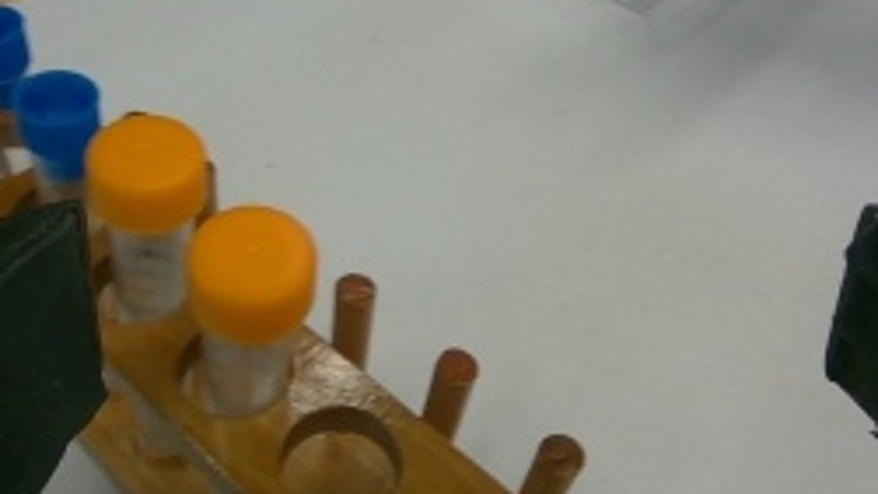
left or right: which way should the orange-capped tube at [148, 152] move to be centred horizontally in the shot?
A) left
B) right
B

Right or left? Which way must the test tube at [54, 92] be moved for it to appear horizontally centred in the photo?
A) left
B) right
B

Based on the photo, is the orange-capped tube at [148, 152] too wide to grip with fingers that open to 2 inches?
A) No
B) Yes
A

